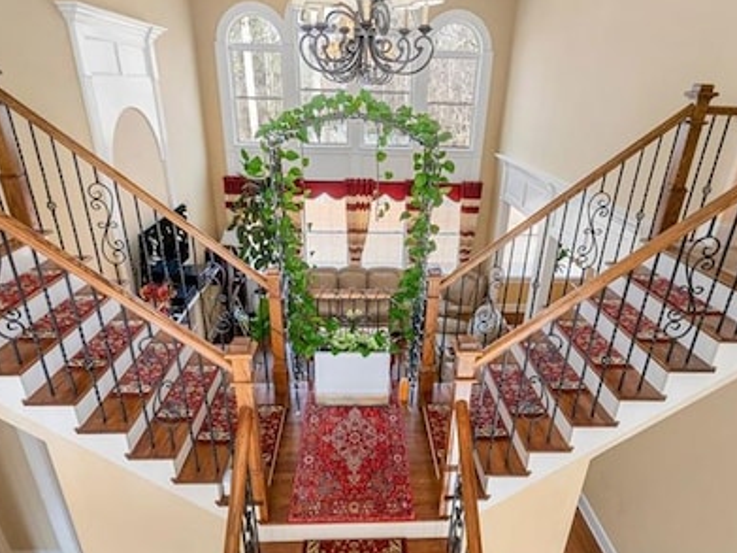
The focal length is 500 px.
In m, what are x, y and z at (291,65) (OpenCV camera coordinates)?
(-1.09, -3.00, 7.39)

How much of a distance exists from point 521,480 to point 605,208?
2721 mm

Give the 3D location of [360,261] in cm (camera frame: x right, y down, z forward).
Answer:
(-11, -23, 848)

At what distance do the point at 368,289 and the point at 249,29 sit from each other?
4.08 m

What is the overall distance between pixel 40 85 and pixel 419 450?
12.4ft

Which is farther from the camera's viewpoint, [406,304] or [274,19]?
[274,19]

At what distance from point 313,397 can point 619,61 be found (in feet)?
12.7

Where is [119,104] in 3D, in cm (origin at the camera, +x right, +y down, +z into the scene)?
(-236, -161, 490)

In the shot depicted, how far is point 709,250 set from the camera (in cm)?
328

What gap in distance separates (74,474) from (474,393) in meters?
2.38

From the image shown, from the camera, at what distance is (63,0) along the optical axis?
3979 mm

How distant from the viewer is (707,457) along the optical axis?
9.93ft

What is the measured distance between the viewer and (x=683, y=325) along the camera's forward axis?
104 inches

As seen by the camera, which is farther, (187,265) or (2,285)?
(187,265)

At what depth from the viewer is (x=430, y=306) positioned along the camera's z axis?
3.28m

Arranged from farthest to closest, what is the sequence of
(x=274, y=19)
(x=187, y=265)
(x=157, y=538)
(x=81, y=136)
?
(x=274, y=19), (x=187, y=265), (x=81, y=136), (x=157, y=538)

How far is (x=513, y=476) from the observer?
250 cm

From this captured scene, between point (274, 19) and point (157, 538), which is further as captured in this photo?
point (274, 19)

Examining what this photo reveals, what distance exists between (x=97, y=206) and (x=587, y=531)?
520 cm

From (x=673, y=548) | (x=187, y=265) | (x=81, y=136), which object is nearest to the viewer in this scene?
(x=673, y=548)

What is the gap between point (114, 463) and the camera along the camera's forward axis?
2429 millimetres

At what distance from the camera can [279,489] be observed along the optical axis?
9.27 ft

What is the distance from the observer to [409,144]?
7884mm
